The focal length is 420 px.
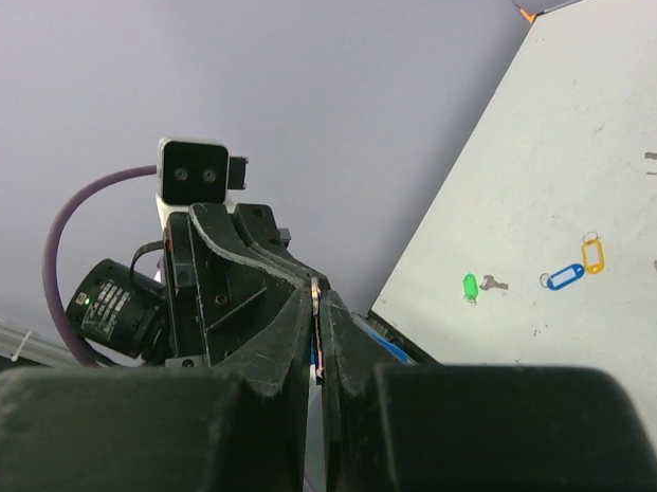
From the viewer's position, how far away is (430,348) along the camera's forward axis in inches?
26.48

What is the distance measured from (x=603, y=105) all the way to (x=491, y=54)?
351 millimetres

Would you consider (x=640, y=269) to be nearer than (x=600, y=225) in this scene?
Yes

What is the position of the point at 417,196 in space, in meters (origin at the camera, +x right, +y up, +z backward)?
(0.191, 0.107, -0.901)

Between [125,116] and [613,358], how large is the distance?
76.1 cm

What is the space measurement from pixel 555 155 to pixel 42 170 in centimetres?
81.3

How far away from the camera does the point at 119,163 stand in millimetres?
693

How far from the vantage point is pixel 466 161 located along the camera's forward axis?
833 millimetres

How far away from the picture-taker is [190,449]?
3.0cm

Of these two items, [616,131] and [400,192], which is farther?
[400,192]

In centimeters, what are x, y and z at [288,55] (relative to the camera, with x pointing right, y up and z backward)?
(-7.3, 34.5, -75.2)

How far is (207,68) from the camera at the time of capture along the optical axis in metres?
0.71

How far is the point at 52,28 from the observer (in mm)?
627

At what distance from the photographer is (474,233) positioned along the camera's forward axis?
0.72m

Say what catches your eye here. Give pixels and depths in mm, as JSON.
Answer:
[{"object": "loose small key", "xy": [490, 283], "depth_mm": 634}, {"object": "yellow tag", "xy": [591, 254], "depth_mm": 519}, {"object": "white table", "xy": [580, 153], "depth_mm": 608}]

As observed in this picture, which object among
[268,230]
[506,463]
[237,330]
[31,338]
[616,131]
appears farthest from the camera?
[31,338]

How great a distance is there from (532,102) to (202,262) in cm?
73.4

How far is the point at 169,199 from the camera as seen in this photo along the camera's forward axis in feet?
0.85
